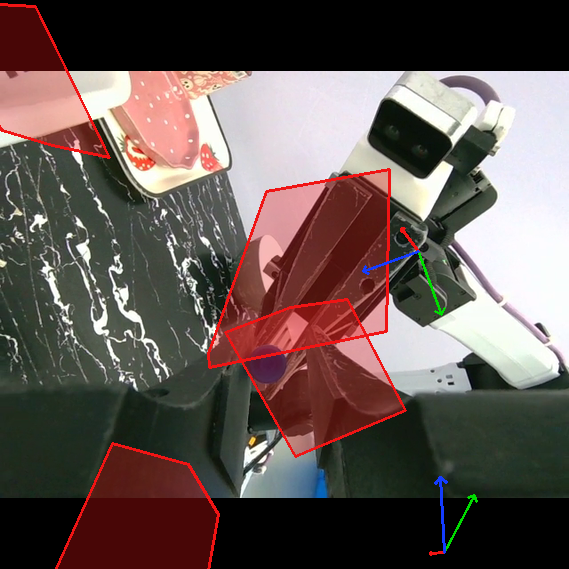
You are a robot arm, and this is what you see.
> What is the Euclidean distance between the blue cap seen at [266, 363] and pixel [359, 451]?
0.069 m.
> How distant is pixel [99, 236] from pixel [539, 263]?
0.748 m.
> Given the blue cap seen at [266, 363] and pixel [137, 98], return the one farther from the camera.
Pixel [137, 98].
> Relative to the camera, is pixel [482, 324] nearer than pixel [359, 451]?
No.
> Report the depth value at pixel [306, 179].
0.763 m.
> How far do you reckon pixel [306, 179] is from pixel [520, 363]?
0.544 m.
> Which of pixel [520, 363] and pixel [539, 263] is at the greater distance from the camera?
Pixel [539, 263].
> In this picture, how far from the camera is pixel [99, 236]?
0.368 m.
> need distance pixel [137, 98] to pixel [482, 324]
0.507 m.
